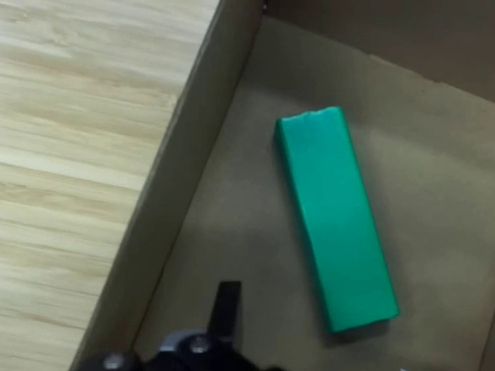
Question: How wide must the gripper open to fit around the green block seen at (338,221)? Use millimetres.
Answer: 29

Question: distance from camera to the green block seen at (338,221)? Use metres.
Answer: 0.19

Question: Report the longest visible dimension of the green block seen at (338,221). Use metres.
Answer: 0.09

